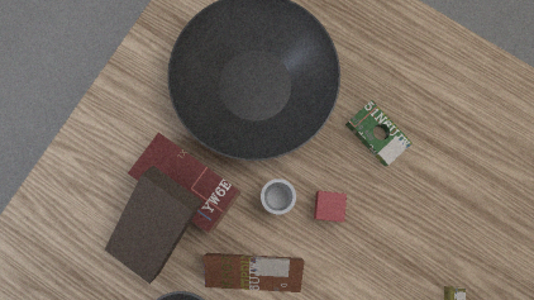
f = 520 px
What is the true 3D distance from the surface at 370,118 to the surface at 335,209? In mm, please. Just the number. 143
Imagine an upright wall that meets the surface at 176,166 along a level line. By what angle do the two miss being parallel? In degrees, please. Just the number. 90
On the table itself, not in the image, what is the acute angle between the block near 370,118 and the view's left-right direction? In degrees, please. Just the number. 48
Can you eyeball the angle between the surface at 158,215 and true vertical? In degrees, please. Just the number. 53
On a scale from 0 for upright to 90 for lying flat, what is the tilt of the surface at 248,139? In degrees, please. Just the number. 49
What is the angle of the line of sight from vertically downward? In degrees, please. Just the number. 7
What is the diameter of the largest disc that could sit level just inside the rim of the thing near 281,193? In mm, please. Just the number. 39
